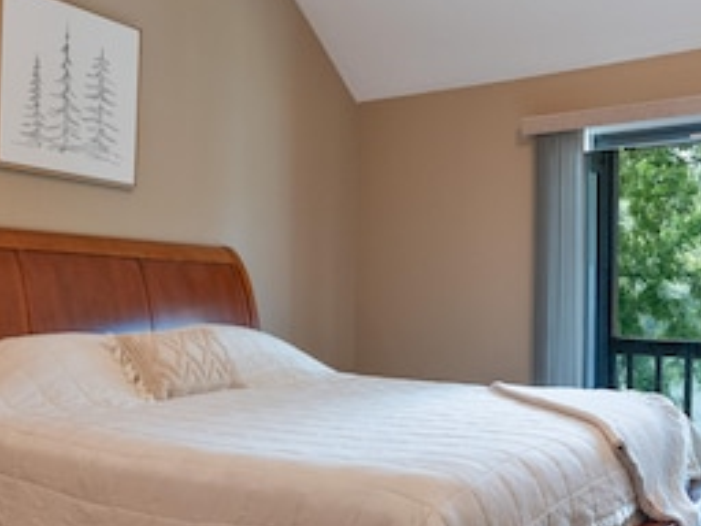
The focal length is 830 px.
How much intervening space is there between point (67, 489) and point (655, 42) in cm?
366

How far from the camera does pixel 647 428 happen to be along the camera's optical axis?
96.0 inches

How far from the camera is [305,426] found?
2196 mm

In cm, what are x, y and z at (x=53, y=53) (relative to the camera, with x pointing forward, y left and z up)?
(332, 122, 85)

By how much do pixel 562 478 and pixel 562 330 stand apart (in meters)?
2.71

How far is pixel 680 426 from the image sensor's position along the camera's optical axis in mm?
2695

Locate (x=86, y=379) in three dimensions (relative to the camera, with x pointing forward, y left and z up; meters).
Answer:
(2.68, 0.88, -0.39)

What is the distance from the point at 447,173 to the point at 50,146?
2458 millimetres

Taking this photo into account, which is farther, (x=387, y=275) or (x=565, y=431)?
(x=387, y=275)

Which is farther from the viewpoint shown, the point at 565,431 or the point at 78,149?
the point at 78,149

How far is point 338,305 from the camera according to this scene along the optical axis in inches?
204

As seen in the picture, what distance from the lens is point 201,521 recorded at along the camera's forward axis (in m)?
1.68

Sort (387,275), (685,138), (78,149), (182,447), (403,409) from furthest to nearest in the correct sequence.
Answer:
(387,275)
(685,138)
(78,149)
(403,409)
(182,447)

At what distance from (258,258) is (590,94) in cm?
198

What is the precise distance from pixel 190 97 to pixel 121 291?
1138 millimetres

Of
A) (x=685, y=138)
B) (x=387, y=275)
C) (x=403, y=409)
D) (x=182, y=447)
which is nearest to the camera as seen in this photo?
(x=182, y=447)

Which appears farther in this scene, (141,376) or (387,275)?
(387,275)

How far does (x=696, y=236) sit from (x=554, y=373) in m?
1.05

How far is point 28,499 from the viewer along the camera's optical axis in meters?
2.02

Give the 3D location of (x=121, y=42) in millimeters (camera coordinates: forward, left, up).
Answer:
(3630, 1018, 970)

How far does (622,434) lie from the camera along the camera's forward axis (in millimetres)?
2258

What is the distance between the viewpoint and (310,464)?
5.53 ft

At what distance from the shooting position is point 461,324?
4.91 metres
